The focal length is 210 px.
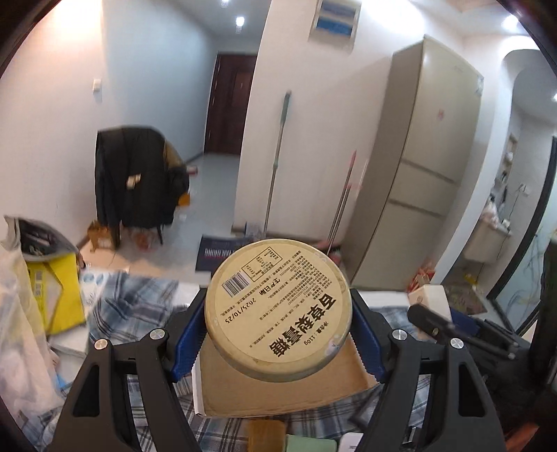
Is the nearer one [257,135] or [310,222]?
[257,135]

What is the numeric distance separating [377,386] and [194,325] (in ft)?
0.94

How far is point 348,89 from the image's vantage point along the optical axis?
1.18 meters

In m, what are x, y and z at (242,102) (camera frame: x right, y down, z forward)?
(-0.658, -2.469, 3.394)

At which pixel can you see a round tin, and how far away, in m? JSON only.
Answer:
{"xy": [277, 309], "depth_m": 0.086}

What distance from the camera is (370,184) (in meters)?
1.35

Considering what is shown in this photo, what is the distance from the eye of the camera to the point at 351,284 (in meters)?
1.45

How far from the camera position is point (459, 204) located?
1.19m

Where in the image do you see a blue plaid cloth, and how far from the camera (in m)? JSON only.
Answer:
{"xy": [139, 292], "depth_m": 0.290}

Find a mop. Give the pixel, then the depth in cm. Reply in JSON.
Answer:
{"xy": [276, 163], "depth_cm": 145.4}

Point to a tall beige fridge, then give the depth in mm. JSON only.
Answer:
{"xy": [417, 167], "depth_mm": 968}

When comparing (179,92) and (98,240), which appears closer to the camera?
(98,240)

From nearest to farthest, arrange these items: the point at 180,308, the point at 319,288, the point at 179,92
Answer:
1. the point at 319,288
2. the point at 180,308
3. the point at 179,92

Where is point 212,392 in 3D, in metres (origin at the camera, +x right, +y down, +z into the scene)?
(-0.080, 0.191, 0.198)

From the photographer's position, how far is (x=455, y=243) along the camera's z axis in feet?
4.24

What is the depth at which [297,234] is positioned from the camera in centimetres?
178.9

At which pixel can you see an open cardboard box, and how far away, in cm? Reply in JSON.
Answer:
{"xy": [278, 389], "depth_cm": 22.0}

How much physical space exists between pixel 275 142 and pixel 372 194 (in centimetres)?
75.8

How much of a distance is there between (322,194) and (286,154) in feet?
1.33

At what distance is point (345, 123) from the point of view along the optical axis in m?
1.31

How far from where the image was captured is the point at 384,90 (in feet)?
3.74

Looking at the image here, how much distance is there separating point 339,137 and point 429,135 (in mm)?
650

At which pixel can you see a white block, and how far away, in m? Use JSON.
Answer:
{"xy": [430, 298], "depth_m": 0.145}
